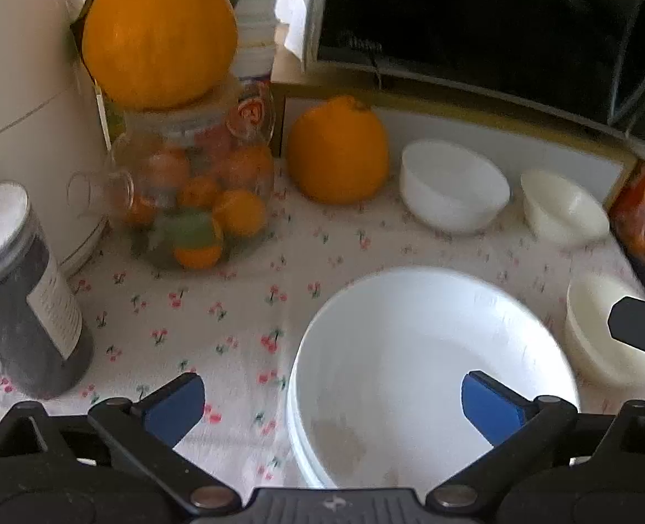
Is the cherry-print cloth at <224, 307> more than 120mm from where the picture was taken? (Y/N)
Y
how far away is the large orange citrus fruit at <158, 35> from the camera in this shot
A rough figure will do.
around 181mm
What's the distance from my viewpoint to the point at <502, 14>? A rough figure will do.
around 310mm
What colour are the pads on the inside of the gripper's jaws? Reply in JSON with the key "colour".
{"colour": "blue"}
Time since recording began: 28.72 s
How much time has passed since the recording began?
28.72 s have passed since the recording began.
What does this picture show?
A gripper with blue pads reaches over a cherry-print cloth holding a stack of white dishes, small bowls, large orange fruits, a clear glass container of smaller orange fruits and a jar with dark contents.
